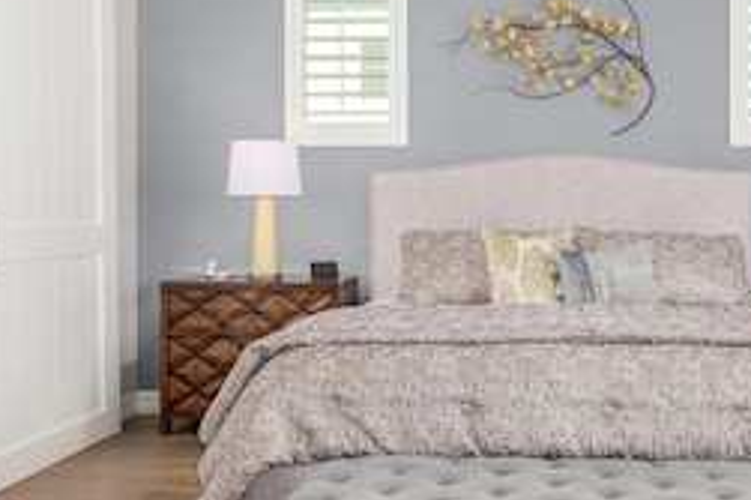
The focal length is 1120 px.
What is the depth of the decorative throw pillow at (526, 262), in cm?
466.0
